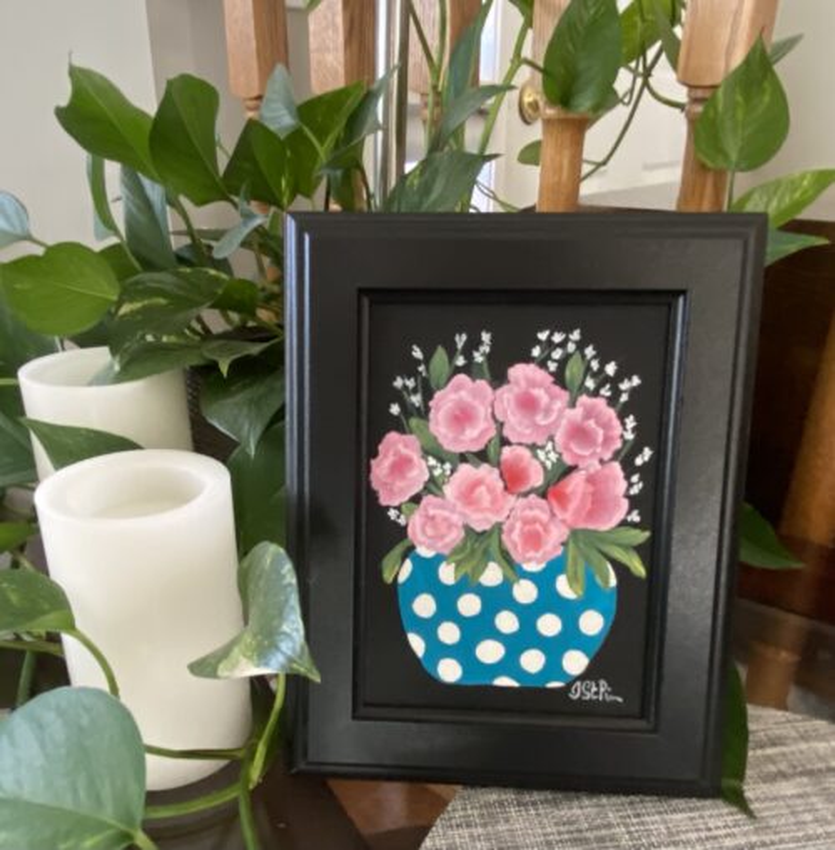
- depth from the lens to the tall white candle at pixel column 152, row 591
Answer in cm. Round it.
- About 57 cm.
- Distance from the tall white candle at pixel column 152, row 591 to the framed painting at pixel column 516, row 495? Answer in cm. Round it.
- 17 cm or so.
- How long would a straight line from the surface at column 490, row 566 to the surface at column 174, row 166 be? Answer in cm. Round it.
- roughly 25 cm
